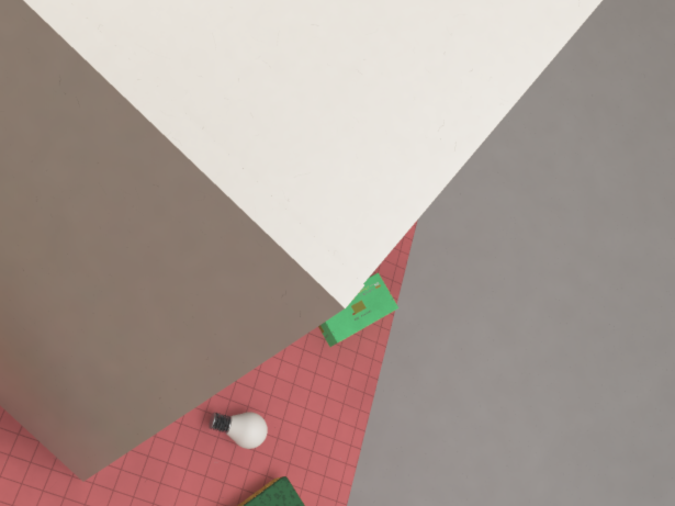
**I'm trying to figure out if the surface at <143, 83> or the bulb at <240, 428> is closer to the camera. Which?**
The surface at <143, 83>

**Let me know the depth of the box at <360, 311>.**
33.8 in

**Distance of the surface at <640, 327> from the lens?**
85.8 in

**What's the spatial distance between the bulb at <240, 428> and the surface at <591, 457>?**
56.9 in

**What's the distance to the surface at <303, 339> from the camera position?**
33.3 in

**what is distance of the surface at <513, 1> to the camera**
11.4 in

**is the surface at <572, 93> behind the surface at <591, 457> depth-wise
(yes/no)**
Yes

